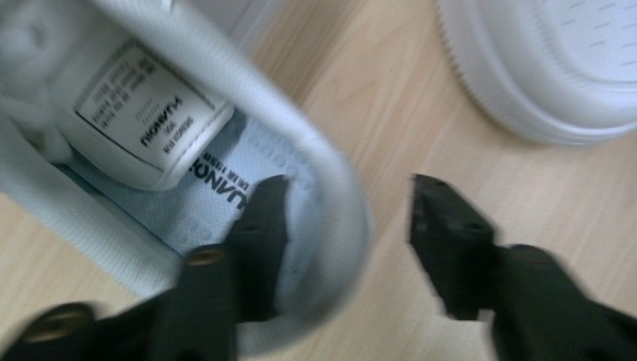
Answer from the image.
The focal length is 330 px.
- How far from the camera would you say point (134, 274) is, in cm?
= 9.5
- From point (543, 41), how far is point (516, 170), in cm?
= 7.6
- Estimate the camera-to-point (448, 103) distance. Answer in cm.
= 19.2
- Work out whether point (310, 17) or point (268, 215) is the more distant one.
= point (310, 17)
